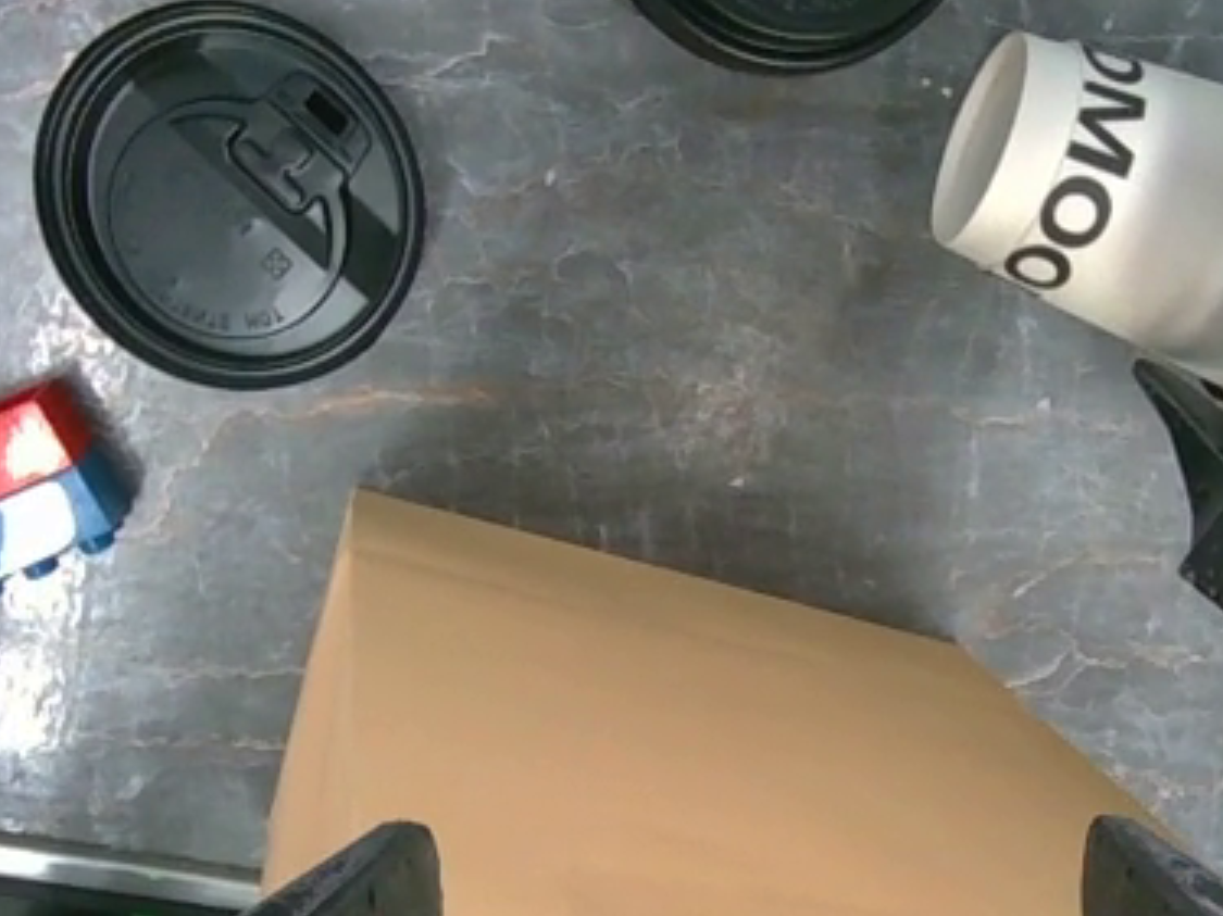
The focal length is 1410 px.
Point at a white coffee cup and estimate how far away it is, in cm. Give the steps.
Location: (1139, 187)
Edges: (1080, 314), (1189, 77)
Apparent span = √((1189 − 1080)² + (314 − 77)²) = 261 px
Physical span ≈ 6.6 cm
Depth = focal length × physical span / apparent span = 1410 × 6.6 / 261 = 35.7 cm
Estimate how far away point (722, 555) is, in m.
0.455
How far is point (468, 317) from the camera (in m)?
0.407
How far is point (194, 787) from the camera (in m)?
0.435
